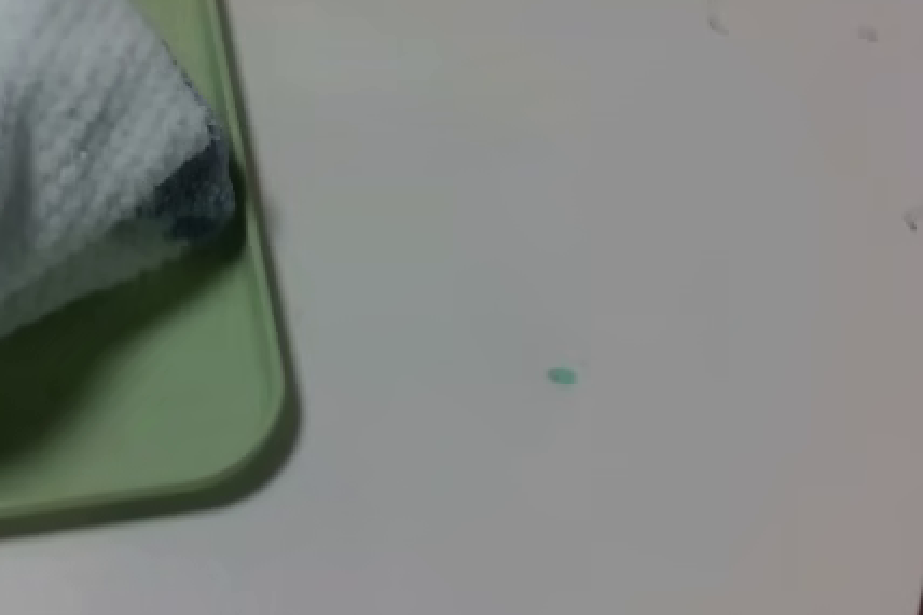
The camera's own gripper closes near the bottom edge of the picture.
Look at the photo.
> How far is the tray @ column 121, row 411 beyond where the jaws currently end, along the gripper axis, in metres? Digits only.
0.249
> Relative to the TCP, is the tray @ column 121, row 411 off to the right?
no
